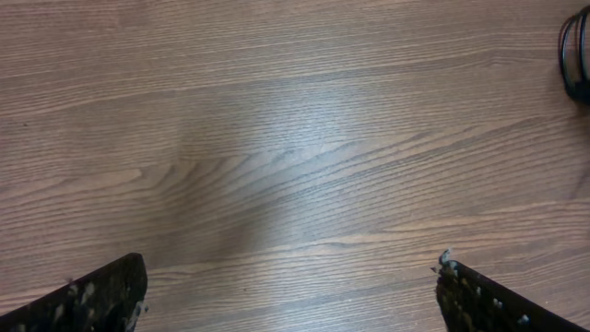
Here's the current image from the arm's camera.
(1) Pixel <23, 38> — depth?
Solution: Pixel <23, 38> has a depth from the camera of 345 mm.
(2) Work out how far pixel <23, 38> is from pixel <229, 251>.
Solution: The distance from pixel <23, 38> to pixel <229, 251> is 345 mm.
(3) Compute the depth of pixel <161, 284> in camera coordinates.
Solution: The camera's distance to pixel <161, 284> comes out to 360 mm.
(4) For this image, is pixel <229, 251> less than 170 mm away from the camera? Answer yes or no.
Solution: no
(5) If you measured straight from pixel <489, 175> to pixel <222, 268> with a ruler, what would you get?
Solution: Pixel <222, 268> lies at a distance from pixel <489, 175> of about 380 mm.
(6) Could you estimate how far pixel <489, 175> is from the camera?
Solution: The range from the camera to pixel <489, 175> is 414 mm.
